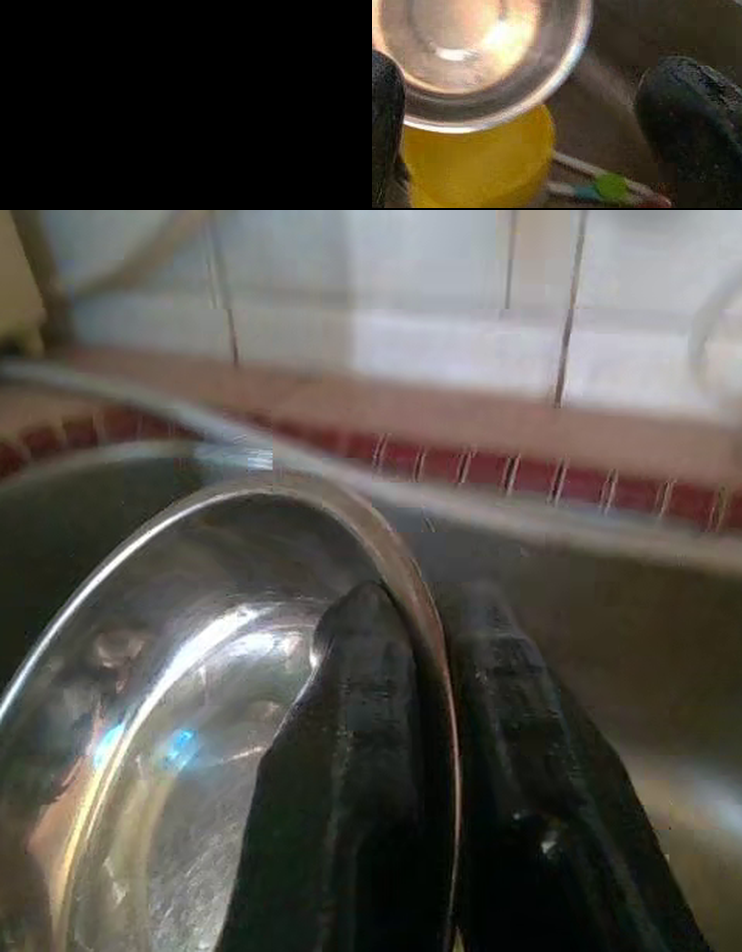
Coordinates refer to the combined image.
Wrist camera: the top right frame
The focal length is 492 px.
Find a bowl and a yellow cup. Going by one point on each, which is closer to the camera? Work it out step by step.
Bowl: pixel (455, 4), depth ≈ 28.4 cm
Yellow cup: pixel (473, 164), depth ≈ 31.5 cm
Depths: 28.4 < 31.5
Answer: bowl
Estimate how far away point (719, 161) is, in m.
0.072
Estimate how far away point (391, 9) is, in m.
0.283
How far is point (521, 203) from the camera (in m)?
0.324
